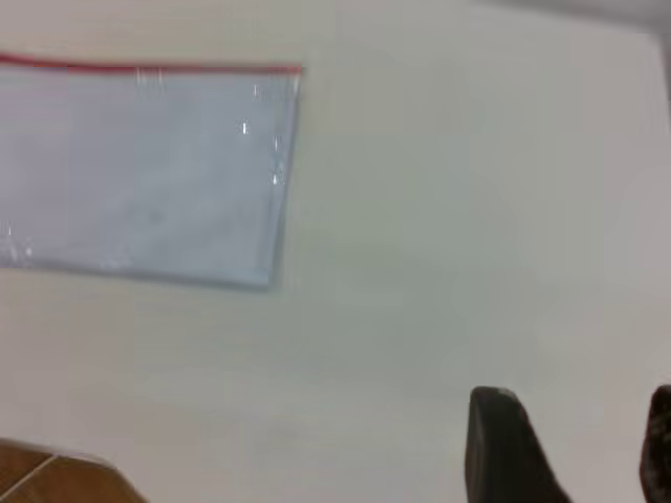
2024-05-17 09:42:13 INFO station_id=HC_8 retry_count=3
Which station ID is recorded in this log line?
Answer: The station ID recorded is HC_8.
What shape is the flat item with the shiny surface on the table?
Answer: Roughly rectangular.
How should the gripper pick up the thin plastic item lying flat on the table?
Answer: Pinch it gently by an edge and lift slowly, since it is thin and may slip.
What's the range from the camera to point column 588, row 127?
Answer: 63.1 centimeters
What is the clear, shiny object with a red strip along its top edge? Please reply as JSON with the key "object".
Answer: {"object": "plastic zip bag"}
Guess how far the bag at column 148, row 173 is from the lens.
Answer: 57.6 centimeters
